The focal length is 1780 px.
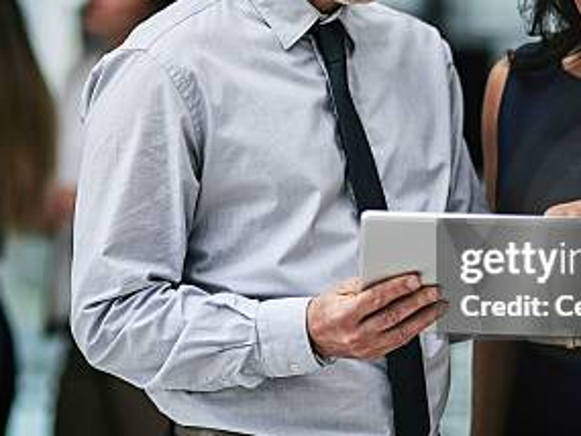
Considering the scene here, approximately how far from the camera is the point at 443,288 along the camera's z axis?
1732 millimetres

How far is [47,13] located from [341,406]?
4.39m

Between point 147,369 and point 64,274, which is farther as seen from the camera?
point 64,274

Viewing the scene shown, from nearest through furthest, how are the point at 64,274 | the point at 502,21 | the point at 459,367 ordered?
the point at 459,367
the point at 502,21
the point at 64,274

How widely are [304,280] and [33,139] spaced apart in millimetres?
1542

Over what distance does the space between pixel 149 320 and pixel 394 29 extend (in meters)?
0.47

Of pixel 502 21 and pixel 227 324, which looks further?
pixel 502 21

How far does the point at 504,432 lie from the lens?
209 cm

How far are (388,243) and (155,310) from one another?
0.28 m

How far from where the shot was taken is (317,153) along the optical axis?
1.90 metres

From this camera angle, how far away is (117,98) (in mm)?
1840

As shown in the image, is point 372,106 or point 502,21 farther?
point 502,21

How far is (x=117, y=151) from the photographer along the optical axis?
6.01 feet

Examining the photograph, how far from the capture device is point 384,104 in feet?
6.45

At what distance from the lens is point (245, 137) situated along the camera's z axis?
1.87 m

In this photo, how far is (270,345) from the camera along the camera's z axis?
179cm

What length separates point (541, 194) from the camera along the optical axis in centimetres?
201

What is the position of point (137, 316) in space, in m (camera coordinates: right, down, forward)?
(-0.16, 0.10, 1.82)

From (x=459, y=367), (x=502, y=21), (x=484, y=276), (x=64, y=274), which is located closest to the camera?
(x=484, y=276)

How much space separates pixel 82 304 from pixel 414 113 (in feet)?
1.42

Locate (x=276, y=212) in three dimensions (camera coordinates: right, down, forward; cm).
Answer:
(-2, -1, 188)

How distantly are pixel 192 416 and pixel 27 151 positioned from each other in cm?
148

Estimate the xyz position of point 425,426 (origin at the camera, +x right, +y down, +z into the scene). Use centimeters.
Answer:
(15, 23, 193)
